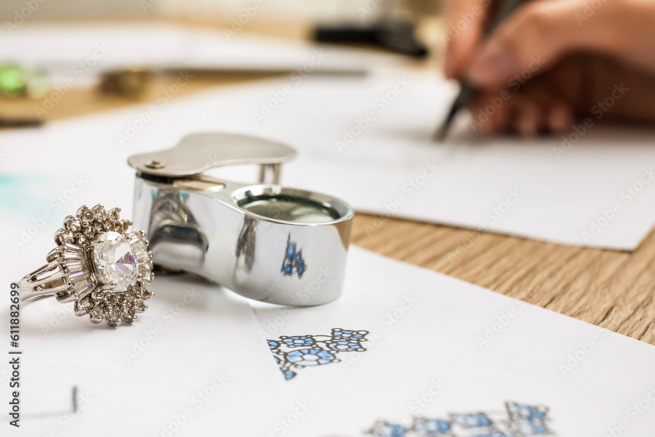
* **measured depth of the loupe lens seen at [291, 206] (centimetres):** 18.0
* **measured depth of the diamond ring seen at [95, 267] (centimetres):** 16.3
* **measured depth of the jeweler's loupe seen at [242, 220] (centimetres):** 17.0
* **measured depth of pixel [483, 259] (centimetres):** 20.2
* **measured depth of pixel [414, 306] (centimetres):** 17.8
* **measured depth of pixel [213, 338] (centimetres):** 16.3
